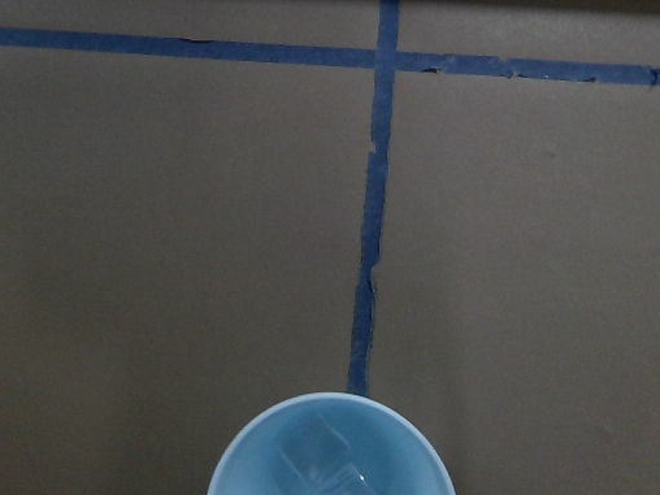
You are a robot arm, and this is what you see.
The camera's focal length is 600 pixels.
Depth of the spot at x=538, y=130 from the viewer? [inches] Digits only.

11.2

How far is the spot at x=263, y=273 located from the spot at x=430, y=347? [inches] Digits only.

3.3

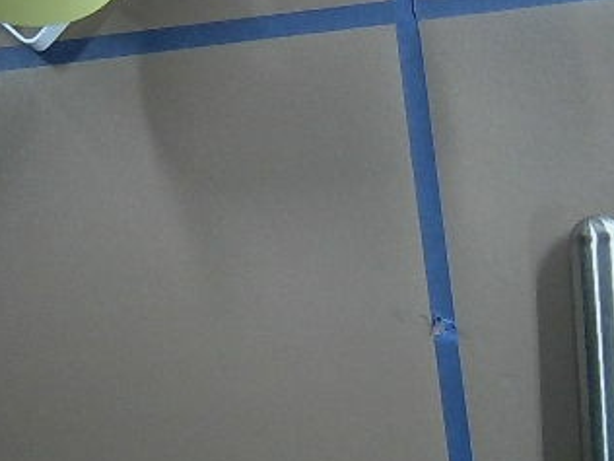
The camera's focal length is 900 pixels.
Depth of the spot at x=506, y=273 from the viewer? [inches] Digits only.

14.9

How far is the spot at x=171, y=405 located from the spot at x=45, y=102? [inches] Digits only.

5.4

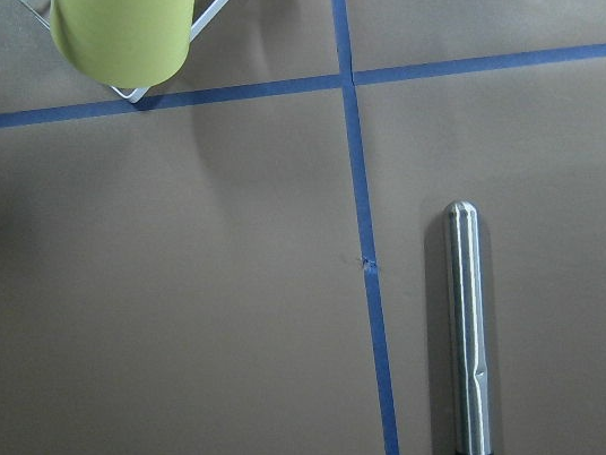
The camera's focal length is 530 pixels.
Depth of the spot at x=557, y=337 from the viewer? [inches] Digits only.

15.1

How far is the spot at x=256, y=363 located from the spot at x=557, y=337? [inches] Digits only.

8.6

